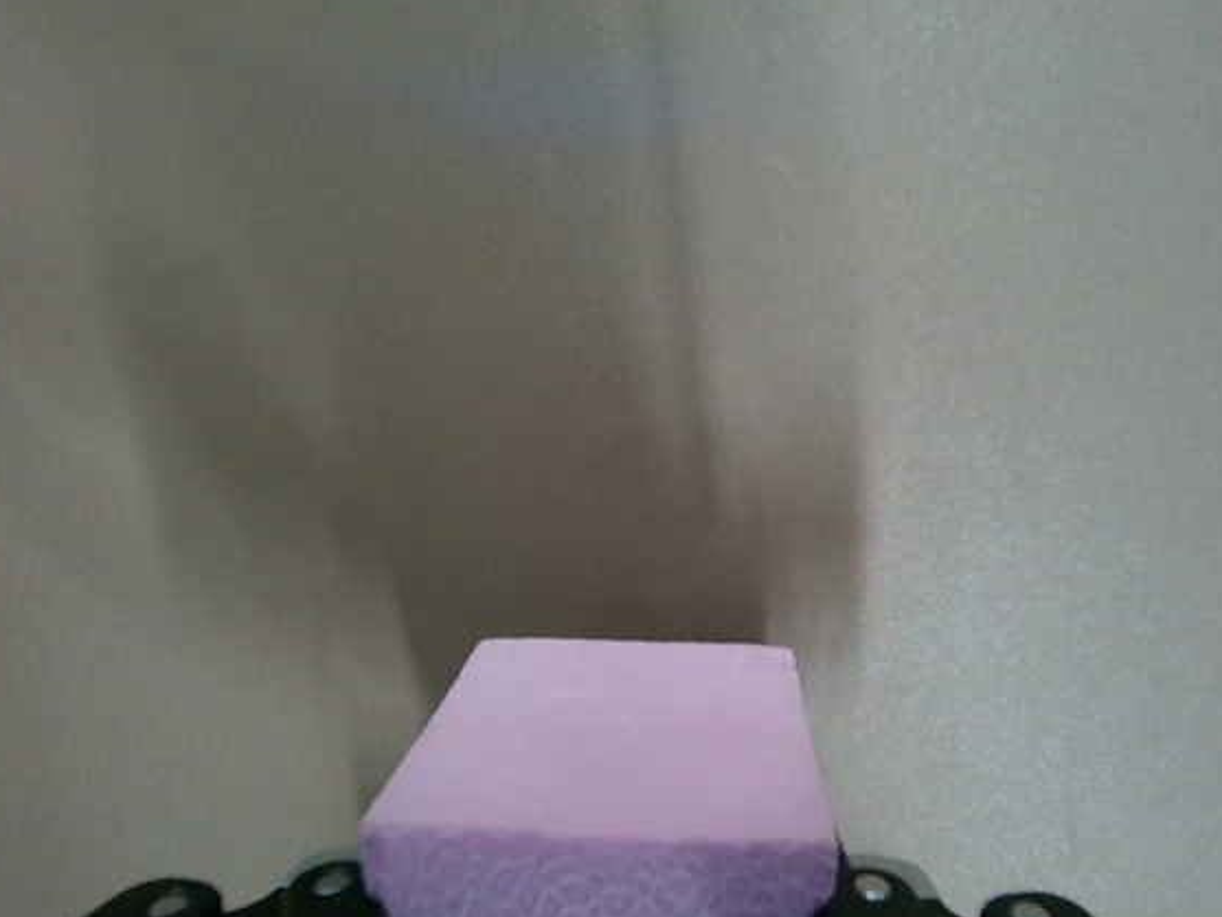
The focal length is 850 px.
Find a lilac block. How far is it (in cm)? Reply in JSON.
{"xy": [597, 845], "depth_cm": 10.4}
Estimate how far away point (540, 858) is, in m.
0.105
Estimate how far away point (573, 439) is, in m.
0.170
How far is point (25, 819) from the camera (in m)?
0.203
